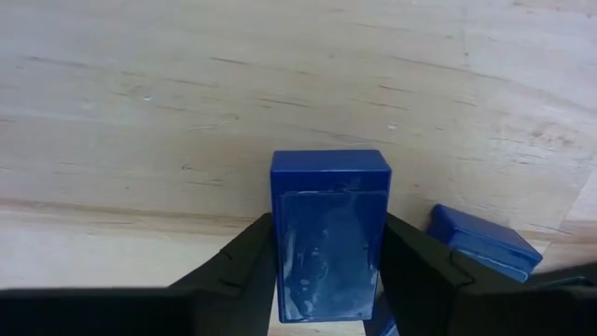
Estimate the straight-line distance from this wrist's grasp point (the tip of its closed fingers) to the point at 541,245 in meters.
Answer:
0.079

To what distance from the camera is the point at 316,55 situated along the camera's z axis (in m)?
0.081

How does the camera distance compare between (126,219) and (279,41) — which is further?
(126,219)

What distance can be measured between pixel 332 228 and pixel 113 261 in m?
0.084

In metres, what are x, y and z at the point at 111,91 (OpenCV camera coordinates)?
(-0.053, -0.022, 0.084)

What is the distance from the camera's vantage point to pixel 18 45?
79mm

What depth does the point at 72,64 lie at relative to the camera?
0.081m

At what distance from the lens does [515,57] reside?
82mm

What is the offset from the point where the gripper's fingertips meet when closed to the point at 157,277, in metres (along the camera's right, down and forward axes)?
(-0.065, 0.021, 0.004)

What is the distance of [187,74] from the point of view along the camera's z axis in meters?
0.082

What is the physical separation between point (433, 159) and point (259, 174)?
2.16 inches

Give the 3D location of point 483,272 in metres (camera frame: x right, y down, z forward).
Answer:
(0.039, 0.022, 0.064)

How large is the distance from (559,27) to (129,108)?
12.0 centimetres

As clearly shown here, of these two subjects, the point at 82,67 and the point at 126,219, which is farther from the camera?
the point at 126,219

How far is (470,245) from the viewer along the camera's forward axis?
3.56 inches

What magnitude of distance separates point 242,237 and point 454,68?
0.075 meters

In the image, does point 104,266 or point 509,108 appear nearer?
point 509,108

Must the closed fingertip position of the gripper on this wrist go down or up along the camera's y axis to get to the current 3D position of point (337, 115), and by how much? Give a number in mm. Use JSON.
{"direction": "up", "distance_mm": 35}

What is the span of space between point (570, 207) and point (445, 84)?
6.7 centimetres

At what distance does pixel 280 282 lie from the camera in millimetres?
91

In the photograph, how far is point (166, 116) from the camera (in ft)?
0.287

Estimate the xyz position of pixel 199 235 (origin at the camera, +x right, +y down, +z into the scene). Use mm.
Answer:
(-36, 23, 106)

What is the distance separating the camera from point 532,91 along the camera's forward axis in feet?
0.283

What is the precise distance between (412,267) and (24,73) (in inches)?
4.52

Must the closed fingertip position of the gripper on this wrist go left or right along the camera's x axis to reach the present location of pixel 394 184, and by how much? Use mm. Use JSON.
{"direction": "right", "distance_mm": 20}
